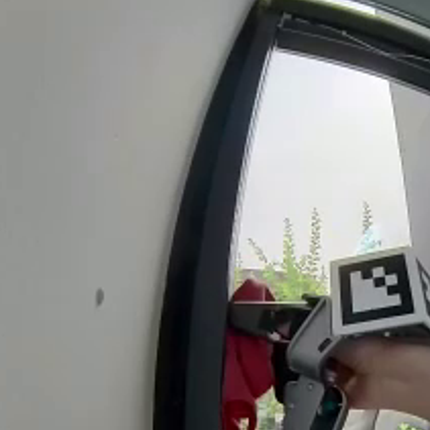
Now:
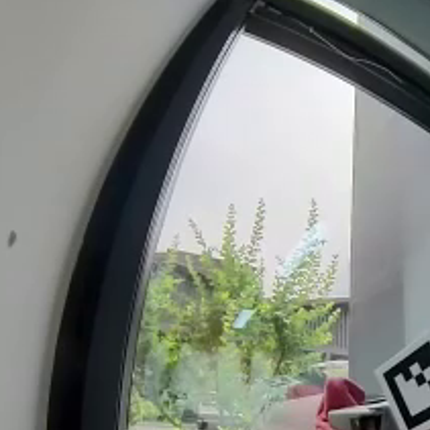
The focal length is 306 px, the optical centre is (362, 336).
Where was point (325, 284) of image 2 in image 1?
hidden
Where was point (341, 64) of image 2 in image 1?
[380, 62]
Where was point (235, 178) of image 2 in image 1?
[297, 195]
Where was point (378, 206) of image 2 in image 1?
out of view
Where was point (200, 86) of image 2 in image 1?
[248, 110]
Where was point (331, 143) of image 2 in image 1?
[383, 144]
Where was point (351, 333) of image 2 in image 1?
hidden
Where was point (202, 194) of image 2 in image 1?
[268, 216]
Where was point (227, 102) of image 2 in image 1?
[274, 121]
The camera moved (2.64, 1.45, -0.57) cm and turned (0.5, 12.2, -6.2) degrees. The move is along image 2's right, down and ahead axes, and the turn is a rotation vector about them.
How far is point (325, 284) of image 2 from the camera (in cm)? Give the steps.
Same point in image 1: hidden, so can't triangulate
Depth: about 47.1 cm
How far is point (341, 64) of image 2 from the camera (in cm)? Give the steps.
Same point in image 1: (380, 62)
Lens distortion: too large to triangulate
Depth: about 51.2 cm
